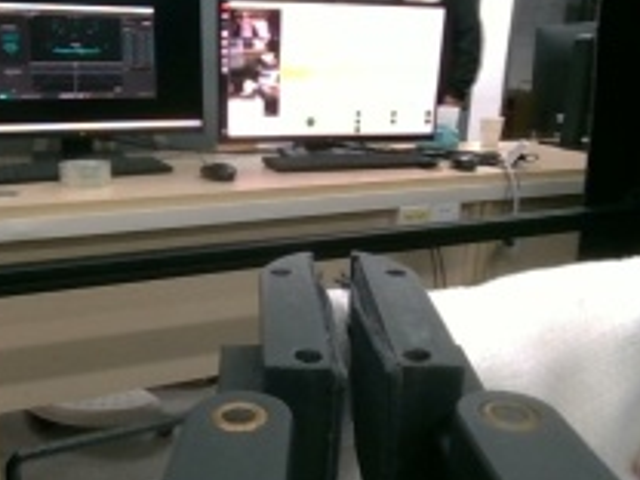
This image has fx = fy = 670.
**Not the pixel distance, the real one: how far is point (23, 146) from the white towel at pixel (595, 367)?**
1.73 m

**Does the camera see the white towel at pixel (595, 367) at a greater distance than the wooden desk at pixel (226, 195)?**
nope

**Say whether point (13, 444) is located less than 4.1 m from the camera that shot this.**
yep

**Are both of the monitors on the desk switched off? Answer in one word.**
No

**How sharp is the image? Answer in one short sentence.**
The image is rather blurry and low in detail.

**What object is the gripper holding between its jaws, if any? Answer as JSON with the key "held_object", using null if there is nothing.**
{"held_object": null}

